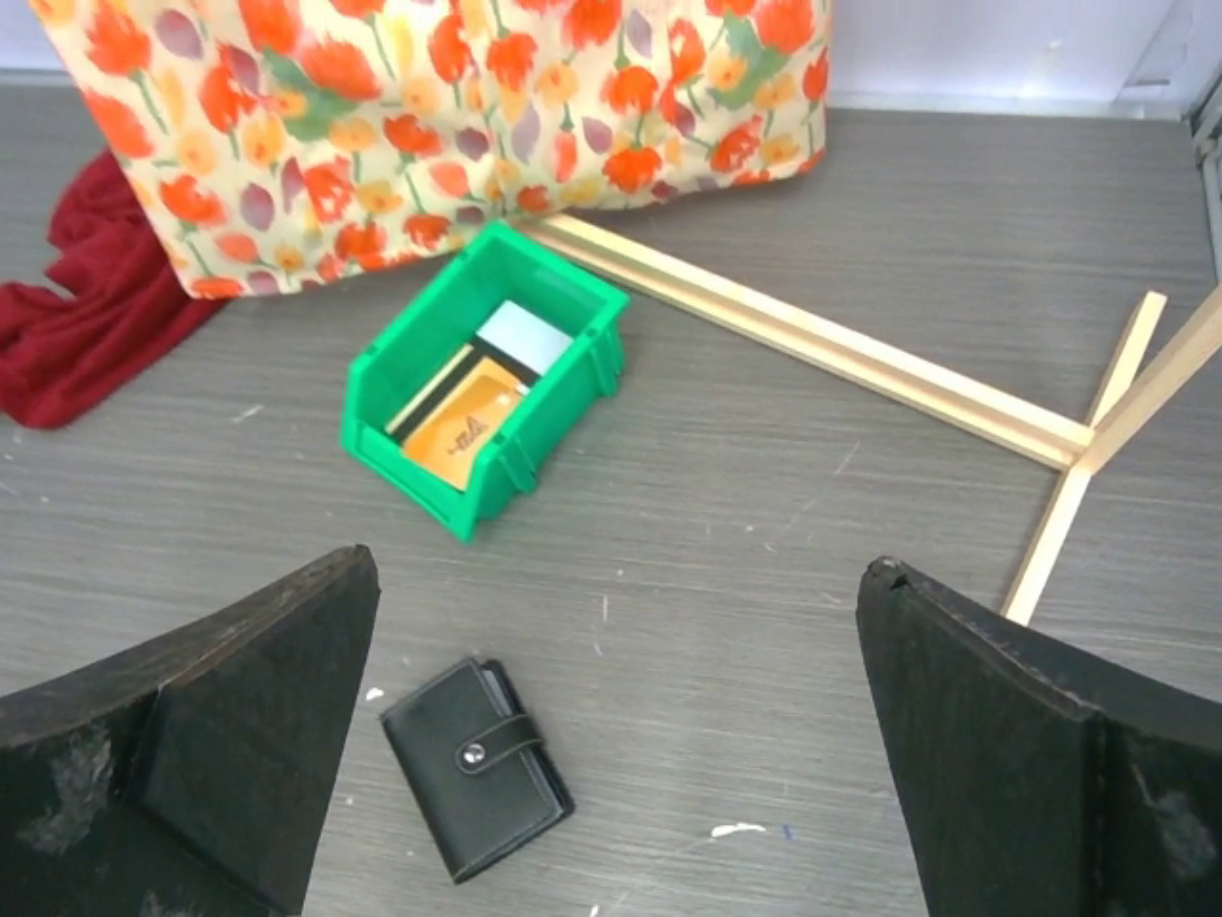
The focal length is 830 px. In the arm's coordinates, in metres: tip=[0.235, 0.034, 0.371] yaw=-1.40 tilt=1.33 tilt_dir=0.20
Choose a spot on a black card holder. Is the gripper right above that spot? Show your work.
Black card holder: pixel (463, 734)
Going straight down, the gripper lands at: (694, 775)
Offset right in the image ≈ -0.131 m
Offset up in the image ≈ 0.022 m
Image right, in the arm's axes = (cos(yaw), sin(yaw)) = (cos(-1.40), sin(-1.40)) = (0.170, -0.985)
Image up, in the arm's axes = (-sin(yaw), cos(yaw)) = (0.985, 0.170)
Move = offset right × image right + offset up × image up = -0.131 × (0.170, -0.985) + 0.022 × (0.985, 0.170) = (-0.001, 0.133) m
Target = tip + move = (0.235, 0.034) + (-0.001, 0.133) = (0.234, 0.167) m
Length of the move = √((-0.001)² + 0.133²) = 0.133 m
Lined up (within 0.02 m)? 0.133 ≥ 0.02, so no
